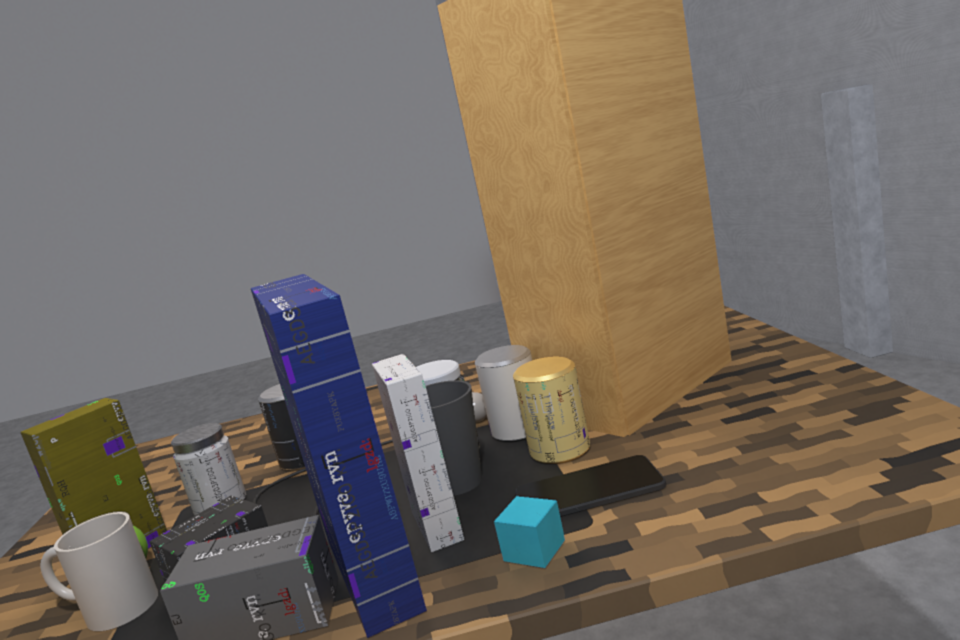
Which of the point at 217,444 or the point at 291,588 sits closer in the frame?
the point at 291,588

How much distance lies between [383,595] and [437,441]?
149mm

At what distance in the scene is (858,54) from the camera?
8.601 feet

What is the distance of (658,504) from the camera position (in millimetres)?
683

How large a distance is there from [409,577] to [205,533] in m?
0.240

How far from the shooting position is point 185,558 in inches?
24.99

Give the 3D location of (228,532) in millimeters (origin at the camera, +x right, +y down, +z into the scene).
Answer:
(-255, 216, 702)

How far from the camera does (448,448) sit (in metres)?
0.770

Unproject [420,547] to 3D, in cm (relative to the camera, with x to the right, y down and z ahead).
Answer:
(-6.0, 23.1, 70.1)

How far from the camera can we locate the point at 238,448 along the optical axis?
109.8 cm

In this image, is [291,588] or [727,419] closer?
[291,588]

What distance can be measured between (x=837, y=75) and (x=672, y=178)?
7.578 ft

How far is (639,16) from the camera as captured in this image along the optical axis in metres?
0.822

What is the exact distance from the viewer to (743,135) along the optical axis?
3.201 m

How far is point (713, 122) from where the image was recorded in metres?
3.333

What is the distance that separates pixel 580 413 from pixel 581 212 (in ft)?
0.762

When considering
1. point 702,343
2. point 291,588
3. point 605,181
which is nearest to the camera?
point 291,588
